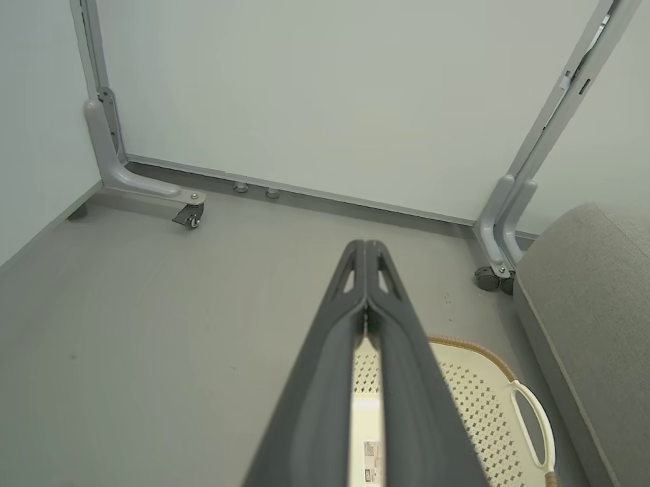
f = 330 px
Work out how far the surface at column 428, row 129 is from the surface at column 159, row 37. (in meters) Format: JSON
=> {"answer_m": 0.587}
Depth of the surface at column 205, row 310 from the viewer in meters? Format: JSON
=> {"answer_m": 0.637}
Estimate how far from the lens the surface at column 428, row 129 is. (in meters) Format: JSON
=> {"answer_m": 0.739}
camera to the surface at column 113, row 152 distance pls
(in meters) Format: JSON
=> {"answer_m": 0.700}
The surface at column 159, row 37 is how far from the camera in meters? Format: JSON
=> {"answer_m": 0.654}
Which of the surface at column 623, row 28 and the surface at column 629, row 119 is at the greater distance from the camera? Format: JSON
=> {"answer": "surface at column 629, row 119"}
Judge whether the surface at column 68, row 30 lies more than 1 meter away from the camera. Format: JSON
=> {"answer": false}
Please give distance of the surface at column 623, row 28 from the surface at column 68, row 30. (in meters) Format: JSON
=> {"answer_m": 1.020}
